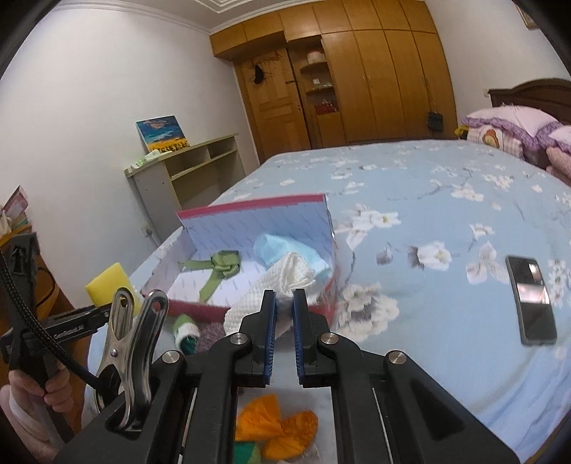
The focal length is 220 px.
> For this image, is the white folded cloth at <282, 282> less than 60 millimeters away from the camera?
Nope.
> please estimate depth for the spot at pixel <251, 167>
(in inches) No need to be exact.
129 inches.
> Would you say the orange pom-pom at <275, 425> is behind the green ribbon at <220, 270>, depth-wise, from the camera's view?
Nope.
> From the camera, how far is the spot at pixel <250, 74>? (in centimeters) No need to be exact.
274 centimeters.
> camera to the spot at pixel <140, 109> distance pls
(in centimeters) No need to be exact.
127 centimeters.
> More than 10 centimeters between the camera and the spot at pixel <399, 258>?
Yep.
